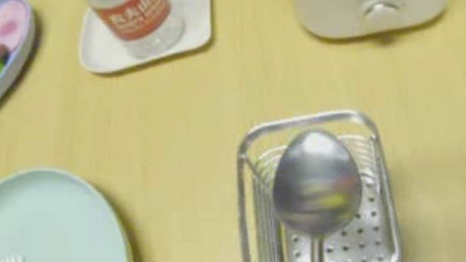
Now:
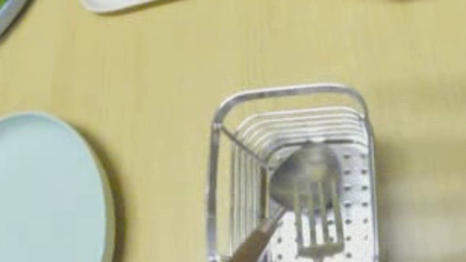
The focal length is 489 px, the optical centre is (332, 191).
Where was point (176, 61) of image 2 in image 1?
[179, 115]
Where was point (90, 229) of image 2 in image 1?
out of view
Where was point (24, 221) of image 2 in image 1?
out of view
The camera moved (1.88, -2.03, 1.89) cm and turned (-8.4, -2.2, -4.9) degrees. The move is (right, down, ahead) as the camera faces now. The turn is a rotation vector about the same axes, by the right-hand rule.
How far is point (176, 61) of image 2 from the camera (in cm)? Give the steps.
In image 1: (179, 115)
Lens distortion: too large to triangulate
Estimated depth ≈ 34.5 cm
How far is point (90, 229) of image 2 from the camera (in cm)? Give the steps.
In image 1: out of view, so can't triangulate
Estimated depth ≈ 31.6 cm
